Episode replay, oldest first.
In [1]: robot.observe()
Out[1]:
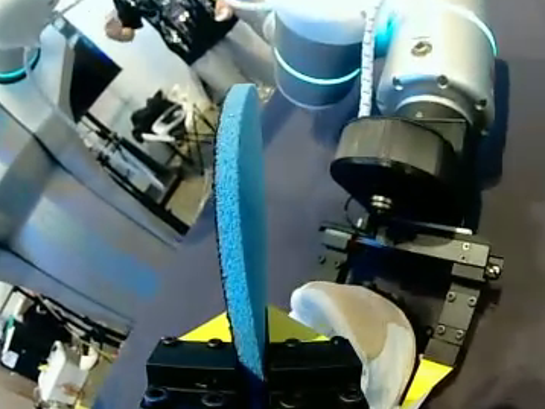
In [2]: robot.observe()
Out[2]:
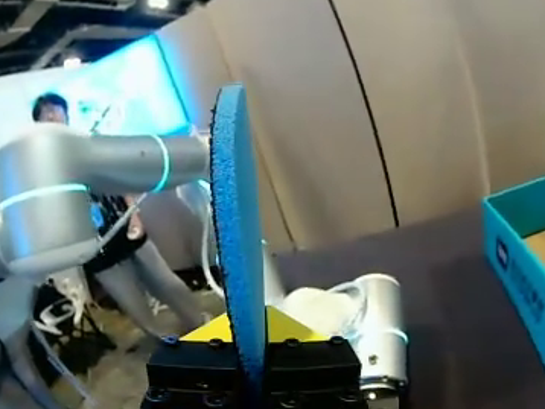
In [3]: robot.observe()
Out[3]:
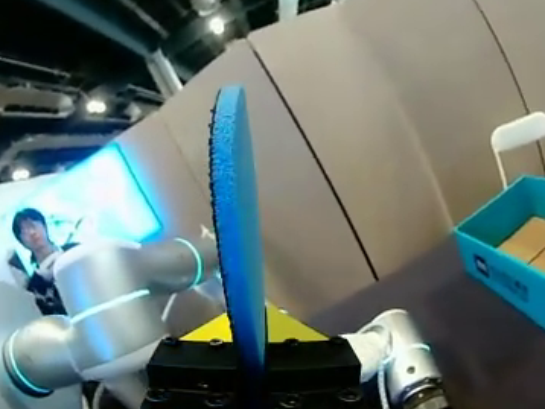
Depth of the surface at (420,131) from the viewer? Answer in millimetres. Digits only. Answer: 1793
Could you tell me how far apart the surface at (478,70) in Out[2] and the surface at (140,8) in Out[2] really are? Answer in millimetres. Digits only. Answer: 5258
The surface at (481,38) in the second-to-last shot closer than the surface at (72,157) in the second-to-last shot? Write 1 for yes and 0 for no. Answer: 0
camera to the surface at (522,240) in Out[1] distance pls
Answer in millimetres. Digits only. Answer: 188
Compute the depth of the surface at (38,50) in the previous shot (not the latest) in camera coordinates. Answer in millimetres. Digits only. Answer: 3454
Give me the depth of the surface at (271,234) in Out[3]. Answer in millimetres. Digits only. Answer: 1929
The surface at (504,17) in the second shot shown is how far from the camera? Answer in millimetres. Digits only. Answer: 1122
